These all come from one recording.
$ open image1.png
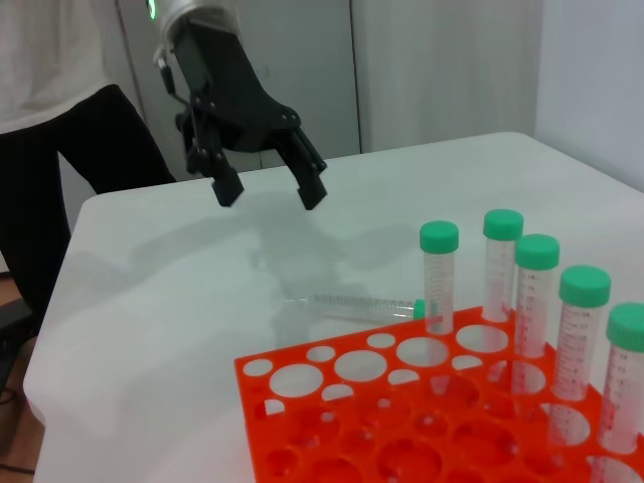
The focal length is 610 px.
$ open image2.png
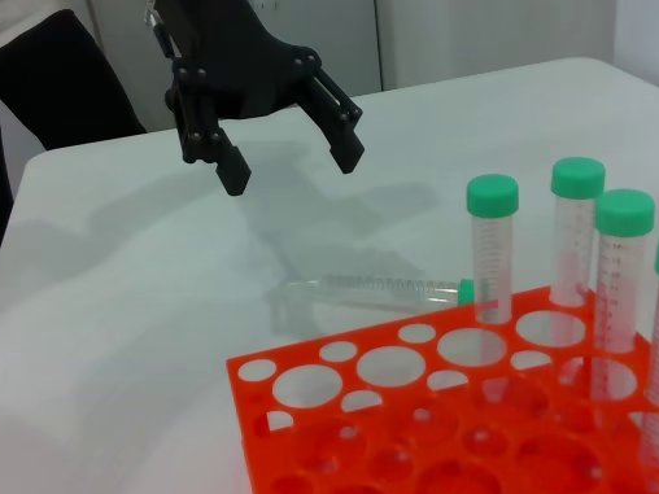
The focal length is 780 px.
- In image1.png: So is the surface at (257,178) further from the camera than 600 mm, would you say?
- Yes.
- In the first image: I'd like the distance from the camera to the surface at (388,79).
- About 1862 mm.
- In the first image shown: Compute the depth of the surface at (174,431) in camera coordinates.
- The camera is 404 mm from the surface at (174,431).
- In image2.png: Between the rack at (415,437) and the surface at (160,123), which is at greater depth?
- The more distant is the surface at (160,123).
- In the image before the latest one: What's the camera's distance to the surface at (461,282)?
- It's roughly 555 mm from the lens.
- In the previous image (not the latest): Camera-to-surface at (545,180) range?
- Somewhere near 765 mm.
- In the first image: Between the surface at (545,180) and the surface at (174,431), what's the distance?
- Just about 556 mm.
